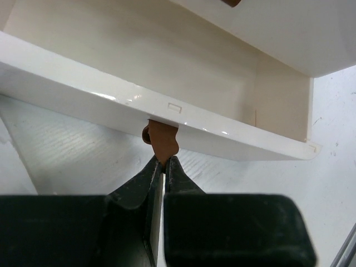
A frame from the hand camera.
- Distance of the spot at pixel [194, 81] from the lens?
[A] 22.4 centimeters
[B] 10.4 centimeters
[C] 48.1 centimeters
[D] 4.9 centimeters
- A
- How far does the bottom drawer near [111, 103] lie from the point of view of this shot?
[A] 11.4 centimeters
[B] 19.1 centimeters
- A
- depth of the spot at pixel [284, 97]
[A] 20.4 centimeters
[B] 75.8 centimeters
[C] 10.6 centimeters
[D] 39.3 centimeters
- A
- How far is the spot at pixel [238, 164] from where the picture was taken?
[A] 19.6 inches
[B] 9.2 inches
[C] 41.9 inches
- B
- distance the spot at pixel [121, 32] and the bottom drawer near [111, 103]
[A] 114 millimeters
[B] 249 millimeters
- A
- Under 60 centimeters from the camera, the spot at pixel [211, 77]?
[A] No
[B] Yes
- B
